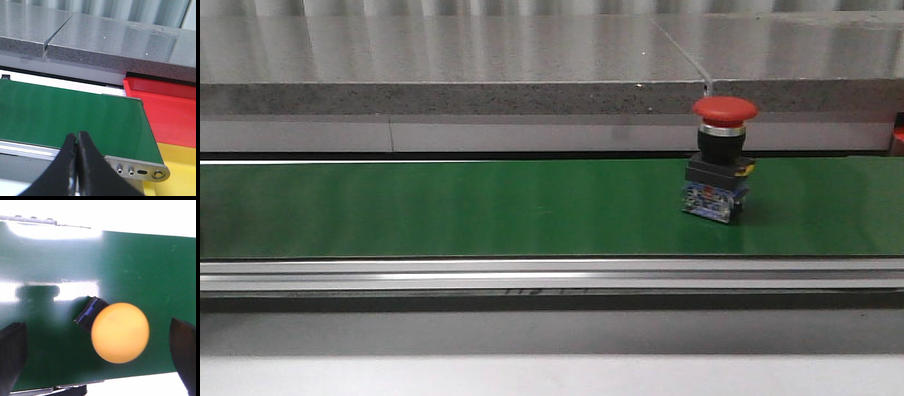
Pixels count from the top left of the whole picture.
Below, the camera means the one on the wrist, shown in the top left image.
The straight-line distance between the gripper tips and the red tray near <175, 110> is 439 mm.
